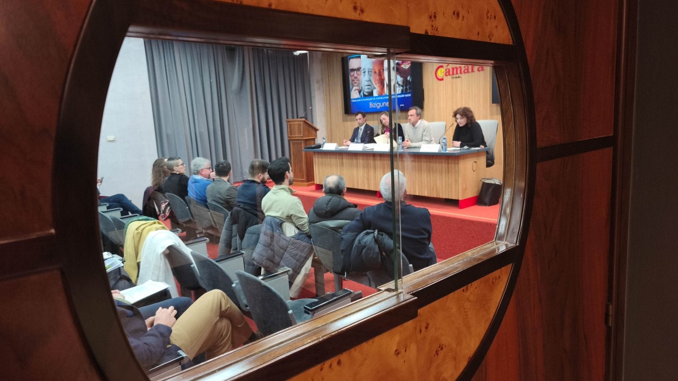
Could a parallel gripper set to 0.86m close around the khaki trousers at (x=210, y=326)?
=> yes
